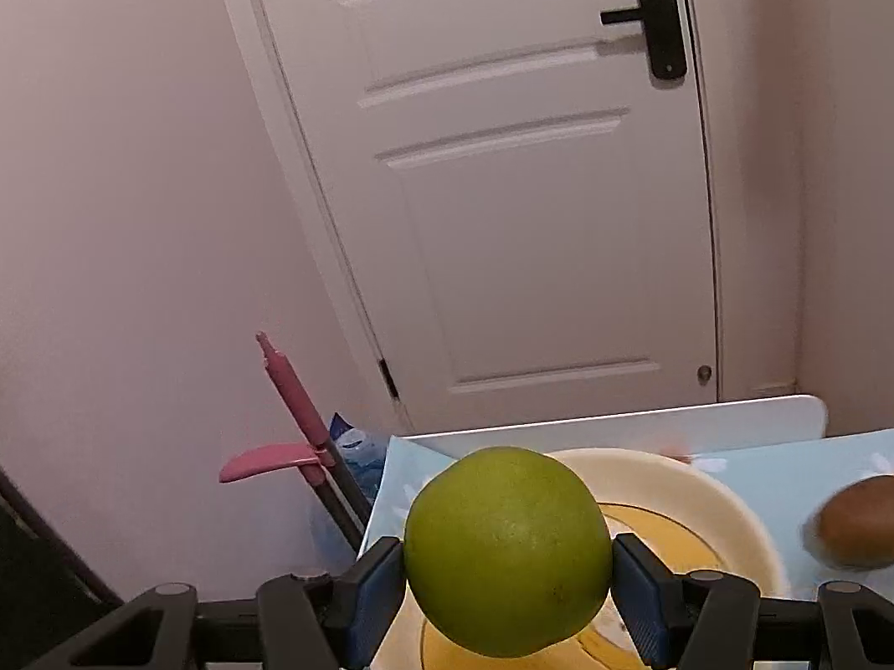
> Split the photo with one vertical cut so the kiwi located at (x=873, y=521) and the green fruit located at (x=506, y=536) land in different parts: is the green fruit located at (x=506, y=536) in the right or left part?
left
> To shrink the gap between the green fruit located at (x=506, y=536) and the kiwi, which way in the picture should the green fruit located at (x=506, y=536) be slid, left or right?
right
> Which direction of camera yaw, right or left, would take the light blue daisy cloth located at (x=784, y=483) farther from the middle of the image?
left
> If you stood in front of the camera, facing it, which way, right or left, would you turn your head to look straight at the light blue daisy cloth located at (x=784, y=483)?
left
